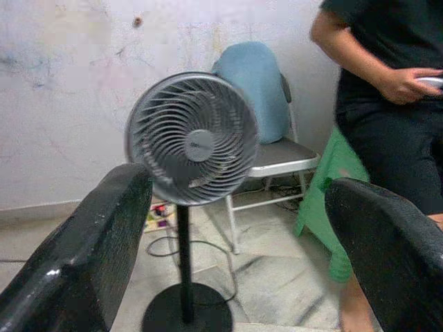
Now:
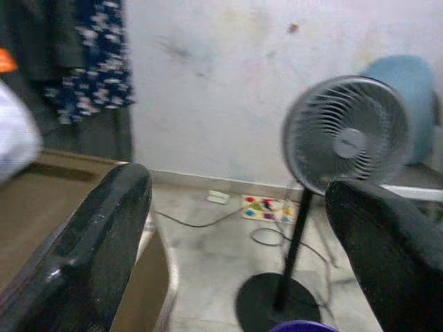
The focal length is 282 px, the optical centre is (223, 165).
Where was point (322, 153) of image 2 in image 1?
[176, 160]
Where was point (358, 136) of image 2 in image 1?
[207, 136]
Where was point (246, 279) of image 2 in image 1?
[150, 301]
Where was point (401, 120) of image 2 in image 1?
[244, 111]
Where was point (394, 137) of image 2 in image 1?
[242, 129]
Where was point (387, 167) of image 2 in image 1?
[244, 159]
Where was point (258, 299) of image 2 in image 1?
[163, 320]
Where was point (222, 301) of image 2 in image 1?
out of view
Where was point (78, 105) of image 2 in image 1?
out of view
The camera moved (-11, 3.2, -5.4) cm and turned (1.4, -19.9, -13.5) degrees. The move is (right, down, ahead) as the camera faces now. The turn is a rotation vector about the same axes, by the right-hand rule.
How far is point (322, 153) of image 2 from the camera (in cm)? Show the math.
Match in image 1: (176, 160)
Lens distortion: small
With the camera's turn undone = (176, 160) rotated by (-1.4, 19.9, 13.5) degrees = (276, 168)
Disparity in x = 276 − 322 = -46 px
Pixels from centre = 276 − 223 = 53 px
Depth = (focal length × move right − pixels from centre × move ahead) / disparity = (282 × (-11) − 53 × (-5.4)) / (-46) = (-3102 − (-286.2)) / (-46) = -2815.8 / (-46) = 61.2 cm
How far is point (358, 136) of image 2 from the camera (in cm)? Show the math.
Match in image 1: (207, 136)
Lens distortion: small
With the camera's turn undone = (207, 136) rotated by (-1.4, 19.9, 13.5) degrees = (313, 151)
Disparity in x = 313 − 358 = -45 px
Pixels from centre = 313 − 223 = 90 px
Depth = (focal length × move right − pixels from centre × move ahead) / disparity = (282 × (-11) − 90 × (-5.4)) / (-45) = (-3102 − (-486)) / (-45) = -2616 / (-45) = 58.1 cm
